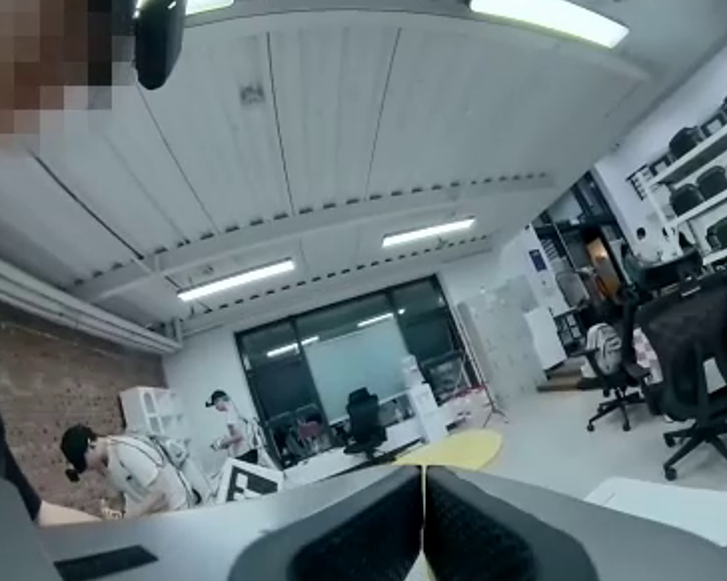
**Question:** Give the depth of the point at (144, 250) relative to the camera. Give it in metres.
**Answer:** It's roughly 2.71 metres from the lens.

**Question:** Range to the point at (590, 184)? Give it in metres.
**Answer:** Roughly 4.63 metres from the viewpoint.

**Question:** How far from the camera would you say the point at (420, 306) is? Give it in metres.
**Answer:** Roughly 4.98 metres from the viewpoint.

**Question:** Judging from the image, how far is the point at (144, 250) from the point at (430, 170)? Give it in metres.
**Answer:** ~2.93 metres

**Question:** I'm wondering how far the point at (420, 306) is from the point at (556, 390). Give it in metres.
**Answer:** Roughly 2.55 metres in a straight line.

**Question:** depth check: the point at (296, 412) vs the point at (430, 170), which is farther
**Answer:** It's the point at (296, 412).

